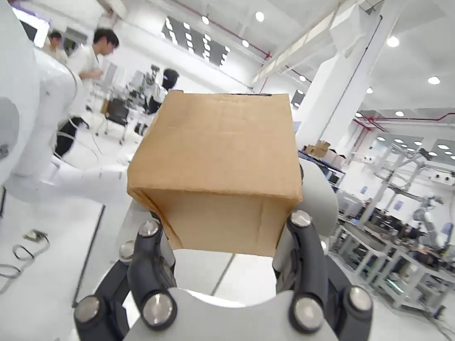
Input: Width across the carton, please.
a) 120 millimeters b) 188 millimeters c) 294 millimeters d) 77 millimeters
Output: d
Input: What depth would a depth sensor at the camera report for the carton?
a) 200 millimeters b) 430 millimeters c) 93 millimeters
Output: c
